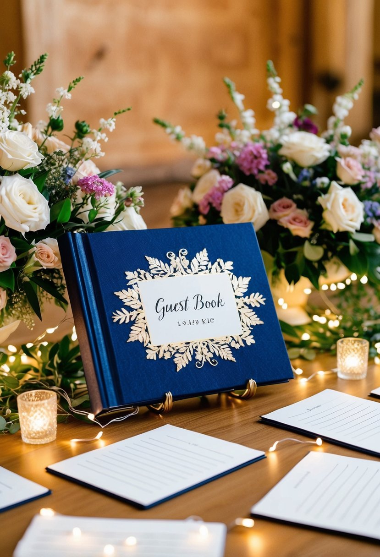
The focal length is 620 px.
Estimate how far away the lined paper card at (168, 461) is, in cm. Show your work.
Edge pixels: (46, 468), (264, 453)
Physical size: about 30.2 cm
Size in the image = sqrt((264 - 46)^2 + (468 - 453)^2) = 219 px
Depth = focal length * physical size / size in the image = 620 * 30.2 / 219 = 85.5 cm
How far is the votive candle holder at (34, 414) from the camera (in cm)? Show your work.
Edge pixels: (37, 390), (37, 444)
Physical size: about 8.4 cm
Size in the image = 444 - 390 = 54 px
Depth = focal length * physical size / size in the image = 620 * 8.4 / 54 = 96.4 cm
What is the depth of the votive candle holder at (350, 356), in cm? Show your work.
Edge pixels: (352, 337), (352, 380)
Physical size: about 8.7 cm
Size in the image = 380 - 337 = 43 px
Depth = focal length * physical size / size in the image = 620 * 8.7 / 43 = 125.4 cm
